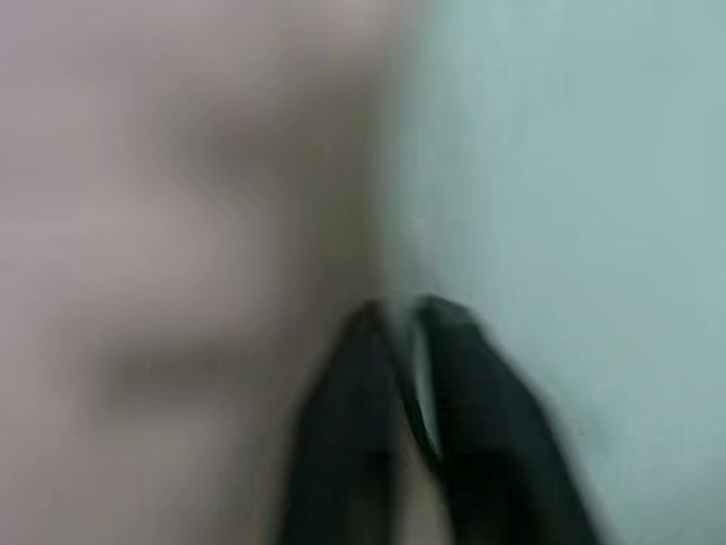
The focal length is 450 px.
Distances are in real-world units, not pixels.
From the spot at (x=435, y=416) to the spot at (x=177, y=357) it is 5.9cm.
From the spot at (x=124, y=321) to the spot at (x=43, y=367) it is 1.7cm.
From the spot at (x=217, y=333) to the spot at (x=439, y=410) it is 5.5cm.
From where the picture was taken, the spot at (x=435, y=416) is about 7.3cm away.
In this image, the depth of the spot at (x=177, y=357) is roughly 9.9cm.
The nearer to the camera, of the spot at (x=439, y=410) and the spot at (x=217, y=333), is the spot at (x=439, y=410).
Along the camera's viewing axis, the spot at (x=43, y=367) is 9.2cm out.
